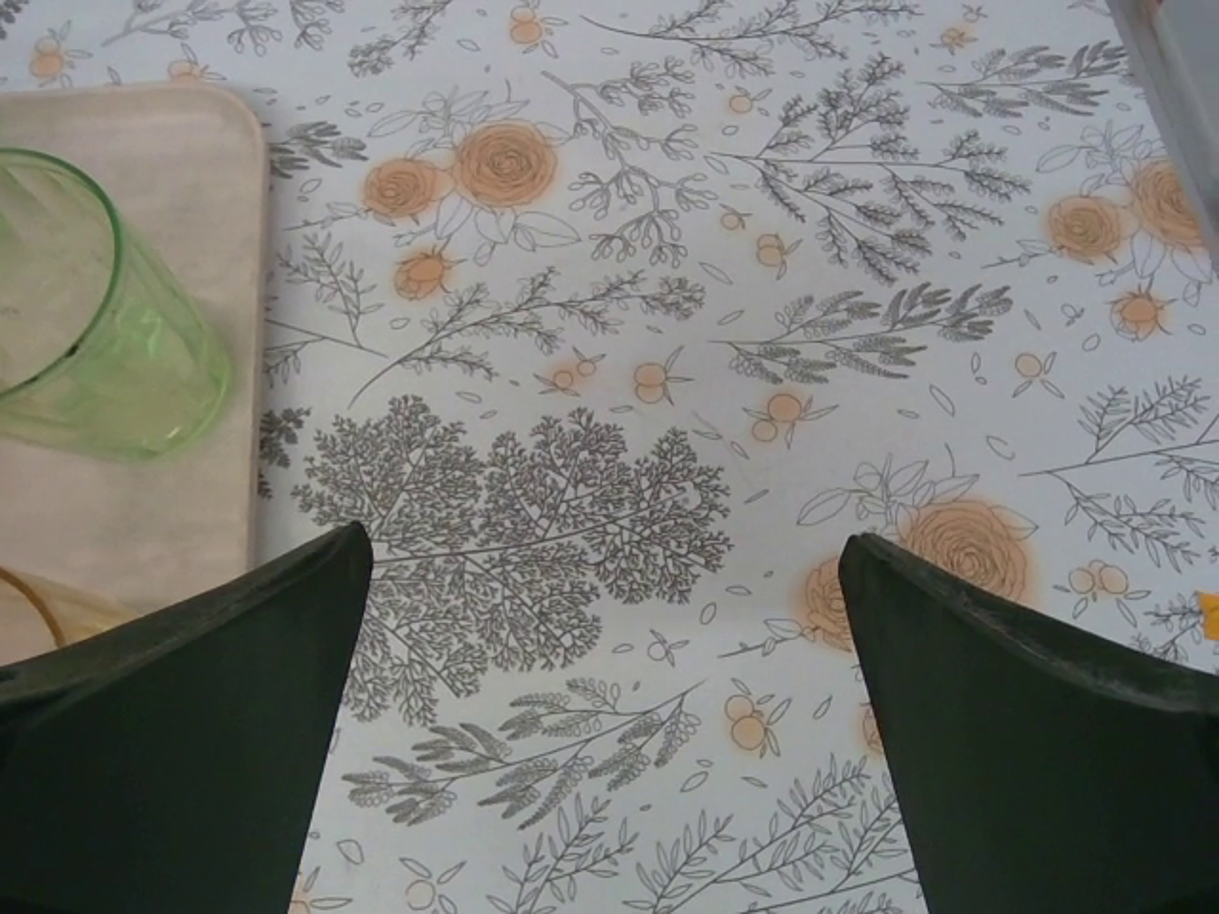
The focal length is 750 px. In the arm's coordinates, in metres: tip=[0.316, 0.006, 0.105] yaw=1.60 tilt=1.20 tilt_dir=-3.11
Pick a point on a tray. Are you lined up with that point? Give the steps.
Tray: pixel (145, 534)
Where the gripper would land if lowered vertically: (613, 612)
Gap right in the picture ≈ -0.154 m
Gap up in the picture ≈ 0.024 m
Picture right, in the arm's axes = (cos(yaw), sin(yaw)) = (cos(1.60), sin(1.60)) = (-0.029, 1.000)
Picture up, in the arm's axes = (-sin(yaw), cos(yaw)) = (-1.000, -0.029)
Move = gap right × picture right + gap up × picture up = -0.154 × (-0.029, 1.000) + 0.024 × (-1.000, -0.029) = (-0.020, -0.155) m
Goal = tip + move = (0.316, 0.006) + (-0.020, -0.155) = (0.296, -0.149) m
Distance to move = √((-0.020)² + (-0.155)²) = 0.156 m
Lined up (within 0.02 m)? 0.156 ≥ 0.02, so no
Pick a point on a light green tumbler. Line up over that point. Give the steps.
Light green tumbler: pixel (117, 372)
Where the gripper would land if lowered vertically: (613, 612)
Gap right in the picture ≈ -0.128 m
Gap up in the picture ≈ 0.052 m
Picture right, in the arm's axes = (cos(yaw), sin(yaw)) = (cos(1.60), sin(1.60)) = (-0.029, 1.000)
Picture up, in the arm's axes = (-sin(yaw), cos(yaw)) = (-1.000, -0.029)
Move = gap right × picture right + gap up × picture up = -0.128 × (-0.029, 1.000) + 0.052 × (-1.000, -0.029) = (-0.048, -0.130) m
Goal = tip + move = (0.316, 0.006) + (-0.048, -0.130) = (0.268, -0.124) m
Distance to move = √((-0.048)² + (-0.130)²) = 0.139 m
Already lined up (within 0.02 m)? 0.139 ≥ 0.02, so no
